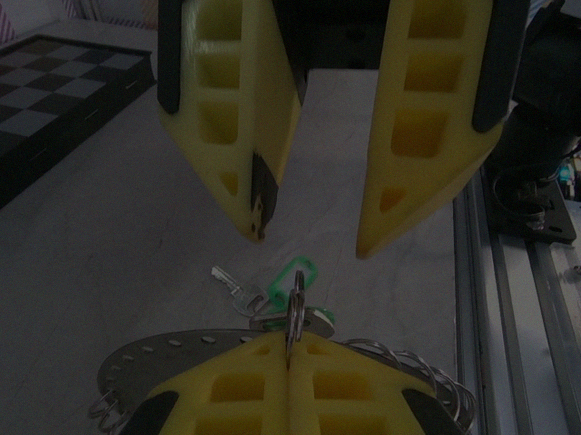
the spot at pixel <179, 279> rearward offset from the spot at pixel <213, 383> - 19.9 cm
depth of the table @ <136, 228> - 30.5 cm
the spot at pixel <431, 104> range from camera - 7.2 cm
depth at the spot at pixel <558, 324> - 25.4 cm
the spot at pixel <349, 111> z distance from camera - 46.4 cm
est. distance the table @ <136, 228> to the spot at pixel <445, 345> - 25.7 cm
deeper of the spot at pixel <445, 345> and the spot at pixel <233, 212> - The spot at pixel <445, 345>
